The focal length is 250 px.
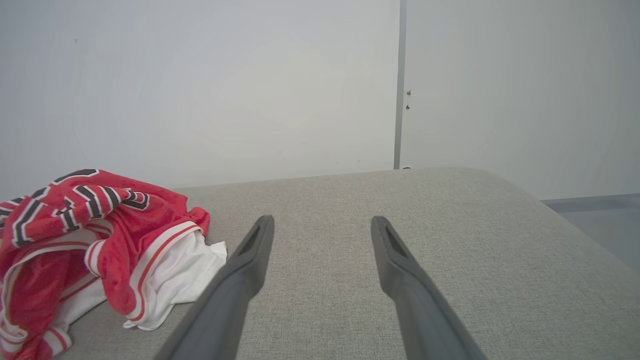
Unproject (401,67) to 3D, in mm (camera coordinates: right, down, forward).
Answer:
(209, -285, 630)

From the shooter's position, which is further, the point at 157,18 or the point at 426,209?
the point at 157,18

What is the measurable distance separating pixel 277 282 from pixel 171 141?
56.9 centimetres

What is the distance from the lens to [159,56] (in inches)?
22.76

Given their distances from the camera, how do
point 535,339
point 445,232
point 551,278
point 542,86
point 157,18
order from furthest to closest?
point 542,86 > point 157,18 > point 445,232 > point 551,278 > point 535,339

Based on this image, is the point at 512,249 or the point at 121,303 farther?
the point at 512,249

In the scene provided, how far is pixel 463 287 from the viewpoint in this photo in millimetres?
245

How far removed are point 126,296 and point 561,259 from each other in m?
0.441

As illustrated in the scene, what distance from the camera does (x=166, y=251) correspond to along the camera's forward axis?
264 mm

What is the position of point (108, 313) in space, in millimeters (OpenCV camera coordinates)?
(-222, 142, 251)

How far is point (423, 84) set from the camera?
0.681m

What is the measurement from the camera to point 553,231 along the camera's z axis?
0.311m

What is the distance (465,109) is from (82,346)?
2.925 feet

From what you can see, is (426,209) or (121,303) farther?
(426,209)

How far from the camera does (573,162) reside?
79.1 centimetres

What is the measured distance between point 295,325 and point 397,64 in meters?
0.603

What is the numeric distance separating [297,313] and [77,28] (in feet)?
2.582

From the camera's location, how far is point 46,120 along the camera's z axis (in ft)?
2.031

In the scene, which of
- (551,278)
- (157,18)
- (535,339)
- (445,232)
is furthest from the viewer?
(157,18)

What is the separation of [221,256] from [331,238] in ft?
0.444

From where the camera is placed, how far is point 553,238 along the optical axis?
0.982 feet

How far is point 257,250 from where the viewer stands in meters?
0.089

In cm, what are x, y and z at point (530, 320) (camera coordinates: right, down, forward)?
(18.5, 12.5, 21.0)
